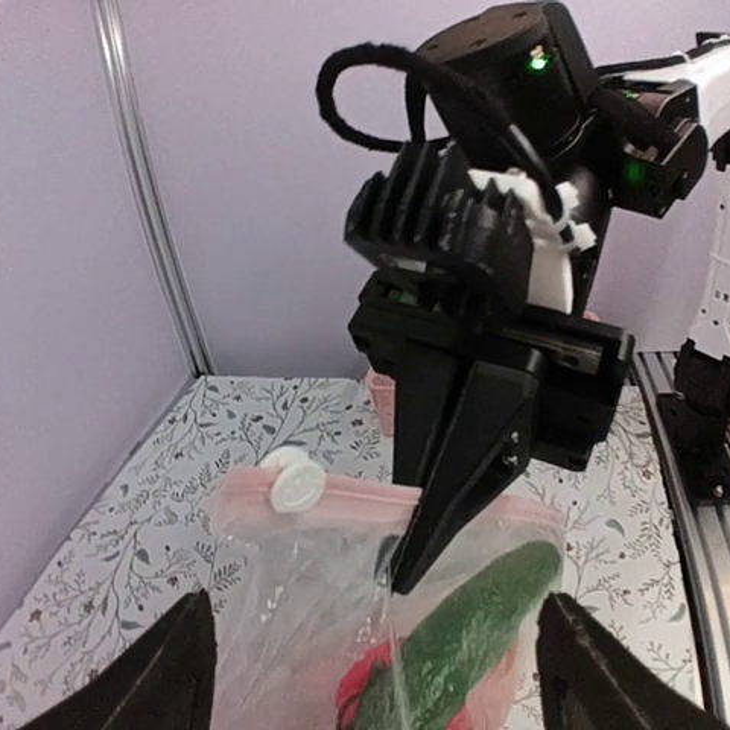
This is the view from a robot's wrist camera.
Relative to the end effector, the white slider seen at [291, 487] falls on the left.
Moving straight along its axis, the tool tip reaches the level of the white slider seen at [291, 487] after 3 cm.
